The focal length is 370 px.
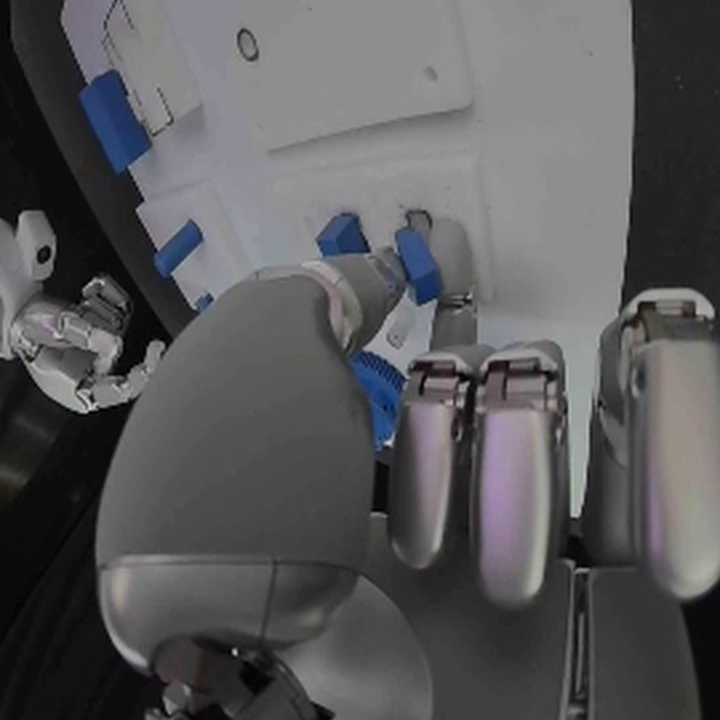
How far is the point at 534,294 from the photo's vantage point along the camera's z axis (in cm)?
13.7

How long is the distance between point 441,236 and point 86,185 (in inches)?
23.13

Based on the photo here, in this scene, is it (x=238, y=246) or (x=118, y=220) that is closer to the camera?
(x=238, y=246)

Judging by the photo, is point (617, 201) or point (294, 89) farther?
point (294, 89)

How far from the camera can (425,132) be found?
11.9 cm

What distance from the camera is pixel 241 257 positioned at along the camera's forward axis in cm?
25.0

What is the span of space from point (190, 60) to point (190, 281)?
0.186m

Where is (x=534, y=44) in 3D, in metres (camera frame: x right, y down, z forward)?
(0.051, -0.073, 0.080)

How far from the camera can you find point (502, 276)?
0.141 metres

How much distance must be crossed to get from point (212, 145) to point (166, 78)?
46 millimetres

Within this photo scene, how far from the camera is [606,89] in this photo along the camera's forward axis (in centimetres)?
7.7

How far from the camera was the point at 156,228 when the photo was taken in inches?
11.68

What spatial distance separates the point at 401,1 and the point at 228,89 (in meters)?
0.113

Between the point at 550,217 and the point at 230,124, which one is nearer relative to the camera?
the point at 550,217

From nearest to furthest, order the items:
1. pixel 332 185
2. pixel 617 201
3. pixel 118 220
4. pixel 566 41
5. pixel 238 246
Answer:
pixel 566 41 < pixel 617 201 < pixel 332 185 < pixel 238 246 < pixel 118 220

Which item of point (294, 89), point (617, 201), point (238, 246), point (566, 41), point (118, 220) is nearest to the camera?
point (566, 41)

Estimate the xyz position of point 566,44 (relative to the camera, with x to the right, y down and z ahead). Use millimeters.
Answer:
(59, -71, 75)

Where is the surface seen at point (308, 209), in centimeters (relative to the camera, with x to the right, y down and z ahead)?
(-2.6, -5.9, 17.1)

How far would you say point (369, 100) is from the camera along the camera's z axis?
0.374 ft

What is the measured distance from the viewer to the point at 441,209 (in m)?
0.129

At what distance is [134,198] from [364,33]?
370 mm

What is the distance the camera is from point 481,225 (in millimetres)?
125
